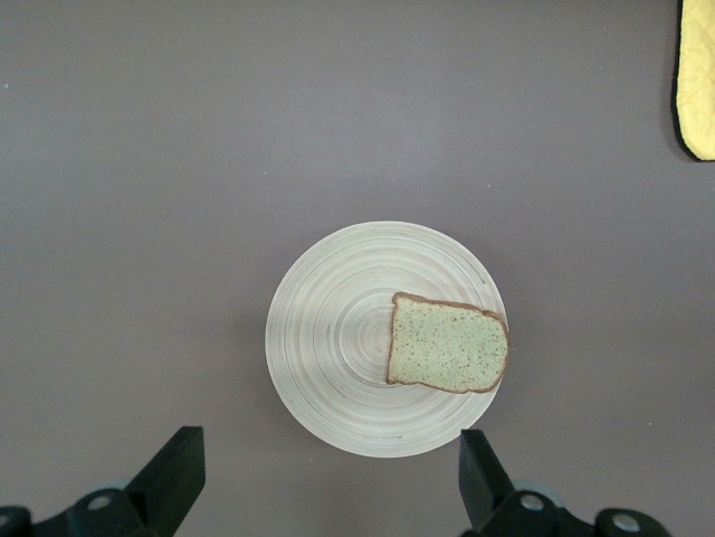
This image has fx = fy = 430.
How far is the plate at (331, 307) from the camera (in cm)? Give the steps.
True size: about 29.8 cm
Opposite edges: (370, 456), (397, 221)
Size in the image = sqrt((397 - 370)^2 + (456 - 221)^2) = 237 px
Distance = focal length * true size / size in the image = 430 * 29.8 / 237 = 54.1 cm
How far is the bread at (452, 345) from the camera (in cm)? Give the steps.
True size: about 13.6 cm
Opposite edges: (392, 337), (508, 353)
Size in the image = sqrt((508 - 392)^2 + (353 - 337)^2) = 117 px
Distance = focal length * true size / size in the image = 430 * 13.6 / 117 = 50.0 cm
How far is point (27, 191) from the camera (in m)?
0.551
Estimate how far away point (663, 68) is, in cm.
51.4
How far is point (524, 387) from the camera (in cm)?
56.9
